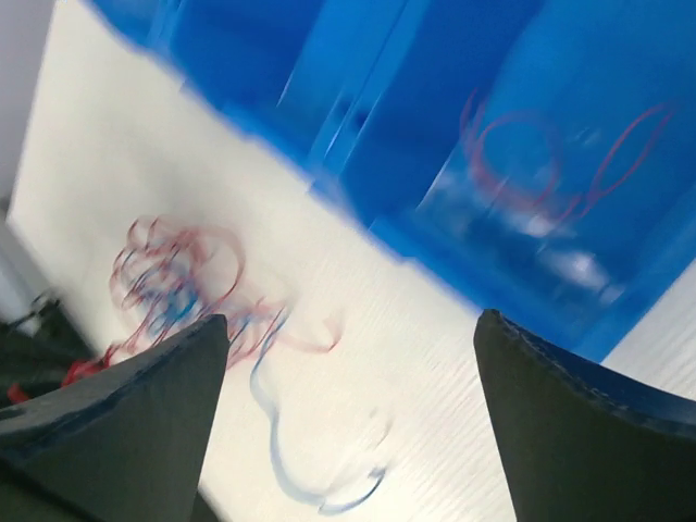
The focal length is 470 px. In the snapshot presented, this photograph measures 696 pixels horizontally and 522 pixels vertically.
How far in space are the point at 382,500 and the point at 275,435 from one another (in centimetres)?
11.4

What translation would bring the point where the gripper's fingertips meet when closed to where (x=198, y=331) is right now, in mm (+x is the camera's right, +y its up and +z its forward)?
(-39, 0, -27)

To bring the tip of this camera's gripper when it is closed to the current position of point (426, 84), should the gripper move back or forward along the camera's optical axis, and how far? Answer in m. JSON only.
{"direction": "forward", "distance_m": 0.087}

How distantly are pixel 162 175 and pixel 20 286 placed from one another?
37.2 cm

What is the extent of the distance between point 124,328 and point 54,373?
0.613 ft

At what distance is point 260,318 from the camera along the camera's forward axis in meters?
0.423

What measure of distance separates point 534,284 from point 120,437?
266 millimetres

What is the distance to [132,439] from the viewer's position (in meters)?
0.084

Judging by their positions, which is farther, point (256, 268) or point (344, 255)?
point (256, 268)

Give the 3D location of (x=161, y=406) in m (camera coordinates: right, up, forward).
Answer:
(-0.039, -0.030, 0.096)

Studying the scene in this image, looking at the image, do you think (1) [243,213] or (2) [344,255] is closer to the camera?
(2) [344,255]

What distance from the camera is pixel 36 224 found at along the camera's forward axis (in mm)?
630

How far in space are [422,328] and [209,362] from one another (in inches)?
9.11

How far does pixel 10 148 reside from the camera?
2.270 ft

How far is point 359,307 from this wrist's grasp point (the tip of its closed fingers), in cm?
21.8

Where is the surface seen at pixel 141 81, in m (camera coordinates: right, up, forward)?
(-0.212, 0.185, 0.480)

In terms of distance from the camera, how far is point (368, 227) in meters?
0.287

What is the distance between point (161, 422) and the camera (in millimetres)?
96

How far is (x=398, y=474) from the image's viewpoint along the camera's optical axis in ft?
1.186

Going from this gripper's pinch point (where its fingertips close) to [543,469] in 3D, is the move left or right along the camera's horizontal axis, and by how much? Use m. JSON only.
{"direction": "right", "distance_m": 0.041}

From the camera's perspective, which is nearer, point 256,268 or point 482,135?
point 482,135

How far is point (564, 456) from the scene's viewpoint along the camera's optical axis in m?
0.086

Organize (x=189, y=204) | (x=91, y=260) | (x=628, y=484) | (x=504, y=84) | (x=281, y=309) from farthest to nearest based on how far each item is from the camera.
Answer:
1. (x=91, y=260)
2. (x=189, y=204)
3. (x=281, y=309)
4. (x=504, y=84)
5. (x=628, y=484)

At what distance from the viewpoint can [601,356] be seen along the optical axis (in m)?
0.178

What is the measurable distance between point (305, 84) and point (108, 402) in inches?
13.06

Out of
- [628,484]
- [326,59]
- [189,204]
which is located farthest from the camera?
[189,204]

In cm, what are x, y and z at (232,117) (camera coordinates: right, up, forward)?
(-8.6, 10.6, 34.7)
